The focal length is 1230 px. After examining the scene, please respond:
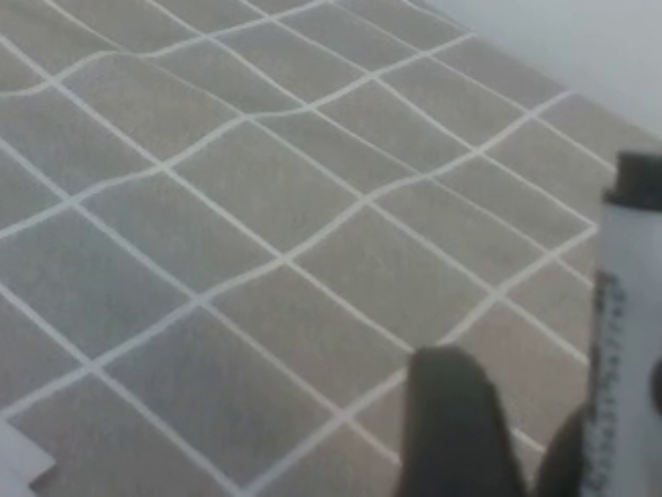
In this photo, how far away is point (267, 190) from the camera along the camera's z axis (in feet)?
1.22

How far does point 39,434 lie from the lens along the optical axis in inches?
10.51

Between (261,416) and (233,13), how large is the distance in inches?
8.37

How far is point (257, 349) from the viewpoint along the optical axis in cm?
31.4

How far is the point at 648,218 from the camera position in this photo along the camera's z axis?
0.14 metres

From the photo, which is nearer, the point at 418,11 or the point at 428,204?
the point at 428,204

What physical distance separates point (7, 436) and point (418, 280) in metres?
0.14

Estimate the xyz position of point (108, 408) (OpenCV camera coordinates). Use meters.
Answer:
(-0.051, 0.037, 0.280)

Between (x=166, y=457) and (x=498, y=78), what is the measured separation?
0.874ft

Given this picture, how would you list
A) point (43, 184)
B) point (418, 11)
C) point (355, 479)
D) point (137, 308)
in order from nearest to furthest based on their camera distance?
point (355, 479), point (137, 308), point (43, 184), point (418, 11)

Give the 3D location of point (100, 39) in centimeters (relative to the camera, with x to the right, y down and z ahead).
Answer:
(-7.8, -7.1, 41.2)

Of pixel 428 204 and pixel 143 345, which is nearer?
pixel 143 345

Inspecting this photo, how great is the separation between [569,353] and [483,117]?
13.1 cm

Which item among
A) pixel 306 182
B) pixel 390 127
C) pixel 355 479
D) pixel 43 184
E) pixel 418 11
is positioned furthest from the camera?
pixel 418 11

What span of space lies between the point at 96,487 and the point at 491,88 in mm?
274

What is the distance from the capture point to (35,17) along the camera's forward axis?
0.41 m

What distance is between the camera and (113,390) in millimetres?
285

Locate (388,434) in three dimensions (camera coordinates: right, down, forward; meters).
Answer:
(0.014, 0.046, 0.305)

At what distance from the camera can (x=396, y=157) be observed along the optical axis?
415 mm

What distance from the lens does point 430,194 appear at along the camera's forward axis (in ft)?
1.32

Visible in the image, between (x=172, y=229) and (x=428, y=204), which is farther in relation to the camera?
(x=428, y=204)

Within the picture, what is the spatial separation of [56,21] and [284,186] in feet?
0.34

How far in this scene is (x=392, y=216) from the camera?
1.260 feet
